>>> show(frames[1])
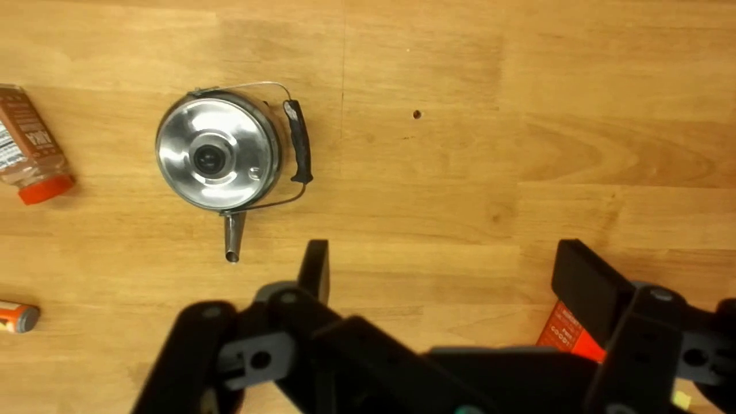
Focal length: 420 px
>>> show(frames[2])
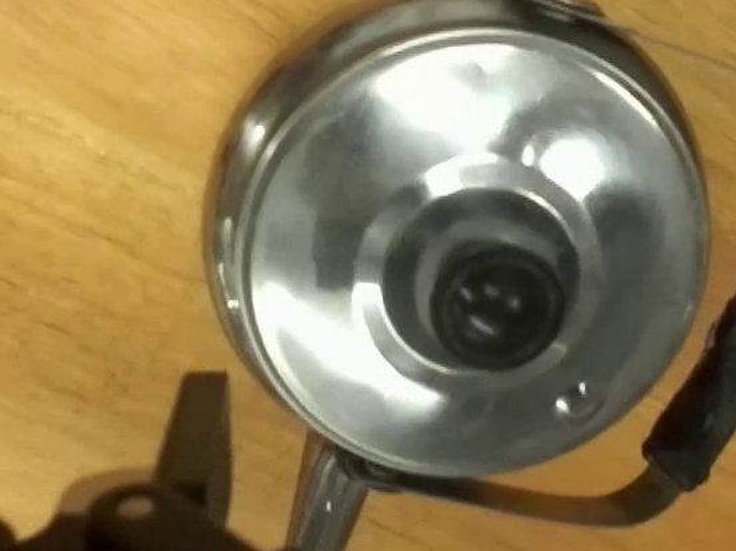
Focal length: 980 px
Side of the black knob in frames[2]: right.
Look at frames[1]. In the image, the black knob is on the left.
